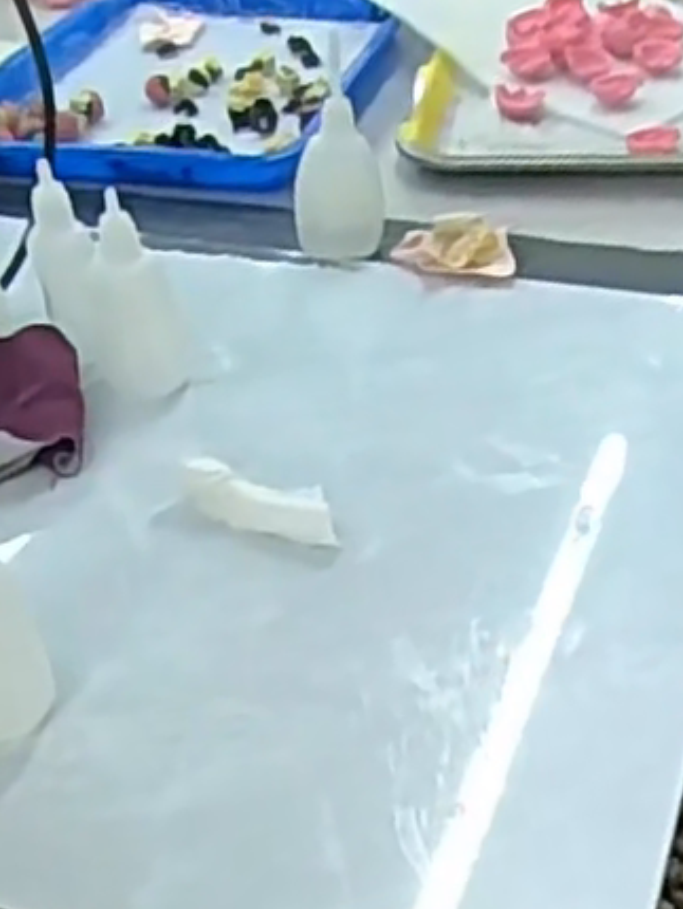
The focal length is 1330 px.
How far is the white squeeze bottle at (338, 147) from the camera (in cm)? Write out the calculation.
Opposite edges: (337, 31), (335, 261)
Actual span ≈ 11.7 cm
Span in pixels = sqrt((337 - 335)^2 + (261 - 31)^2) = 230 px
Distance from the camera = focal length * actual span / span in pixels = 1330 * 11.7 / 230 = 67.7 cm
